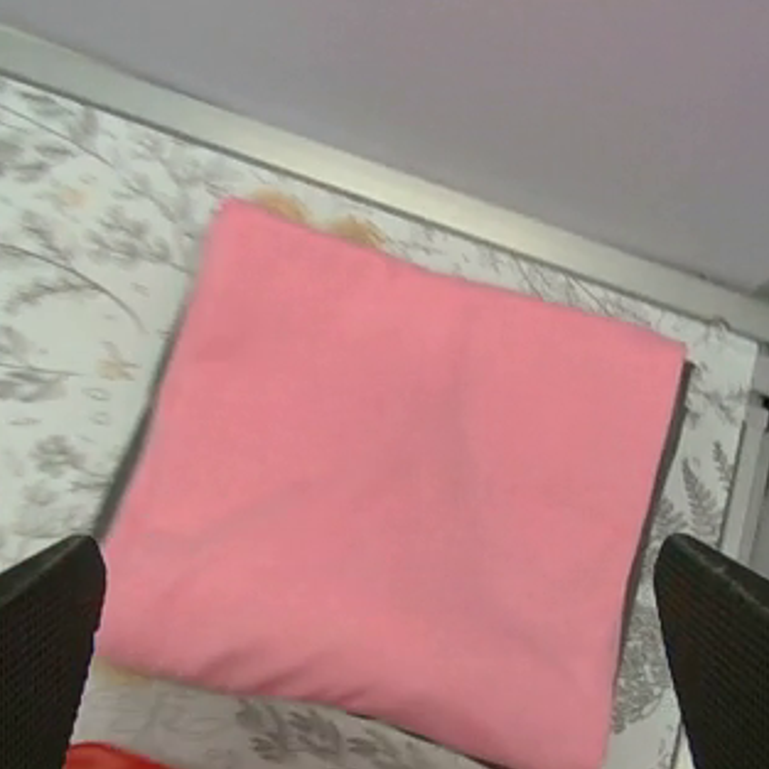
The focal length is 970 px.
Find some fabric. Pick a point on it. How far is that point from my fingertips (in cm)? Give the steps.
Where the fingertips would meet: pixel (377, 555), depth ~ 14.9 cm
Fabric: pixel (389, 499), depth ~ 41.3 cm
Ahead = object depth - fingertip depth = 41.3 - 14.9 = 26.4 cm
Right of the fingertips ~ 0.3 cm
Down from the fingertips ~ 1.0 cm
Distance = sqrt(ahead**2 + right**2 + down**2) = sqrt(26.4**2 + 0.3**2 + 1.0**2) = 26.4 cm
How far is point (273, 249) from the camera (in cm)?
42.3
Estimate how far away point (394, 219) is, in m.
0.481
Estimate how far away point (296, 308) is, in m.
0.423
